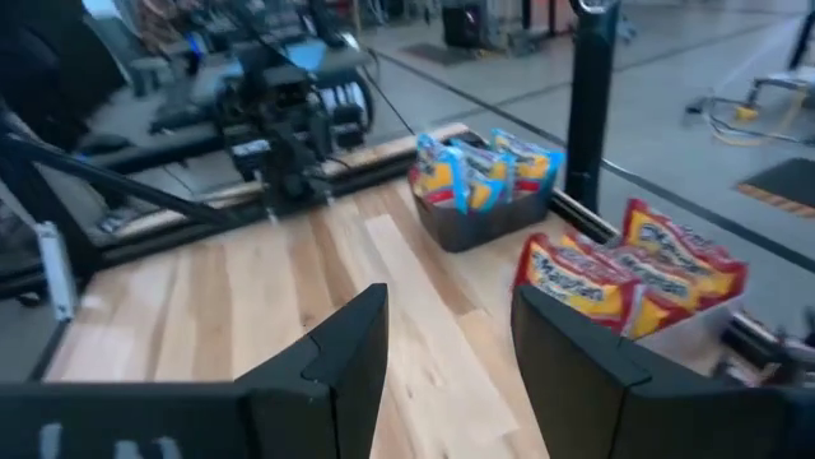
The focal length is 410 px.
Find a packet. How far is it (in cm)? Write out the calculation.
Location: (675, 244)
Edges: (624, 217), (736, 295)
Span in pixels = √((736 - 624)² + (295 - 217)²) = 136 px
Real span ≈ 12.9 cm
Distance = focal length × real span / span in pixels = 410 × 12.9 / 136 = 38.9 cm
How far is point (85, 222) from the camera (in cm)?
68.8
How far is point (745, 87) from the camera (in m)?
2.988
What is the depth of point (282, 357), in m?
0.066
